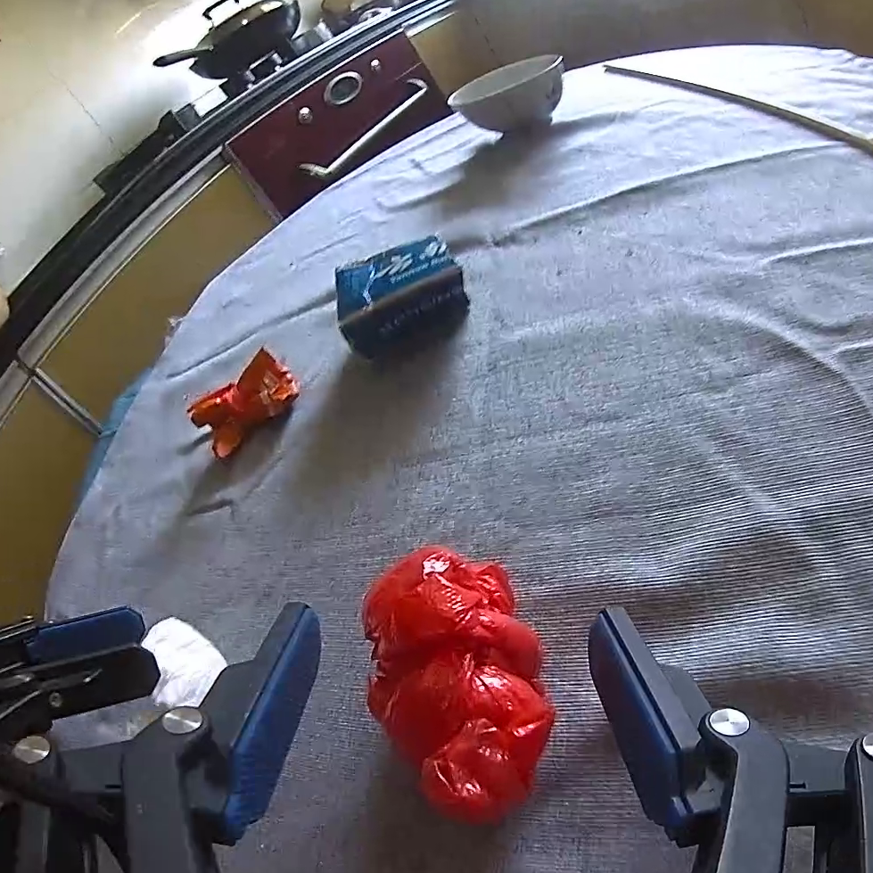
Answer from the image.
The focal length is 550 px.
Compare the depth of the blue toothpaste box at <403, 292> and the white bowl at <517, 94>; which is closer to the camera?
The blue toothpaste box
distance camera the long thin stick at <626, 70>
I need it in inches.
17.9 in
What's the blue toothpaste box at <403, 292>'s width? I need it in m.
0.069 m
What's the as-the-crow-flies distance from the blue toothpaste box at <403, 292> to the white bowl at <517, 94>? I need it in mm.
272 mm
